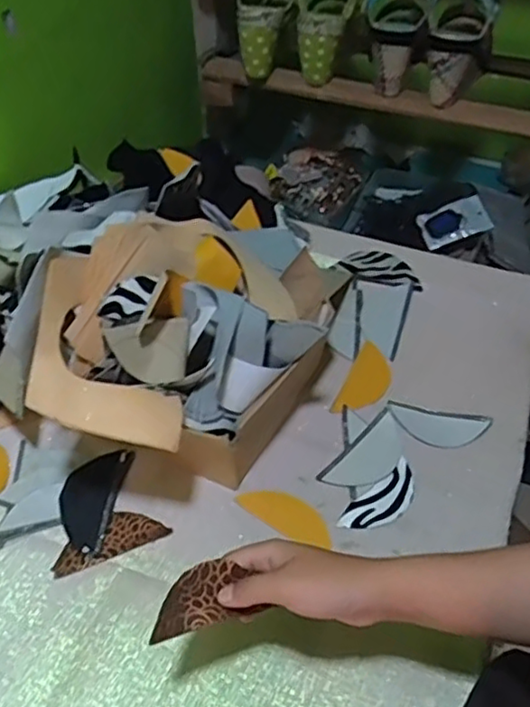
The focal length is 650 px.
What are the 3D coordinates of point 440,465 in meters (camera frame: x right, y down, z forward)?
(0.178, 0.114, 0.663)

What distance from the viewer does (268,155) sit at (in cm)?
129.2

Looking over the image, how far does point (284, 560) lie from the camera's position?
455 millimetres

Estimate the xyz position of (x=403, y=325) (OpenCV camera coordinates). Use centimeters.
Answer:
(16.3, -3.3, 77.3)

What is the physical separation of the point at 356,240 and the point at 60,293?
448 mm

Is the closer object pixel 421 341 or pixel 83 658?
pixel 83 658

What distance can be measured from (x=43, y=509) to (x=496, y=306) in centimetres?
55.4

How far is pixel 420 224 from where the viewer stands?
99.5cm

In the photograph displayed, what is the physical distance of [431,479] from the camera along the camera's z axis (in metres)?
0.652

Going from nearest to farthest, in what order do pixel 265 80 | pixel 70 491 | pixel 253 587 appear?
1. pixel 253 587
2. pixel 70 491
3. pixel 265 80

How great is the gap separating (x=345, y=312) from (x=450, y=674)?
1.344 feet

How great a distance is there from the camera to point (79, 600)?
0.571 metres

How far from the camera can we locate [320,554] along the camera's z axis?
450 mm

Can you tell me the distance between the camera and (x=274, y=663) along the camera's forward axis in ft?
1.764

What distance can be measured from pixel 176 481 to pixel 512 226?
0.675 meters

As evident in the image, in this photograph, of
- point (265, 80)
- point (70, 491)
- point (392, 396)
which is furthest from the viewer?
point (265, 80)

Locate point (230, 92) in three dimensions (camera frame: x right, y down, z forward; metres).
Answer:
(-0.048, -0.366, 0.931)

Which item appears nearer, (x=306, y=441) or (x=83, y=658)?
(x=83, y=658)

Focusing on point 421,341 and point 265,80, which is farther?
point 265,80

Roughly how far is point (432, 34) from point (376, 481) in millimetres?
543

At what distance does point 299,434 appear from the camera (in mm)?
685

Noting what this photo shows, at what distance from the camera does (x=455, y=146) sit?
1199mm

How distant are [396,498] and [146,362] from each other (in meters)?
0.281
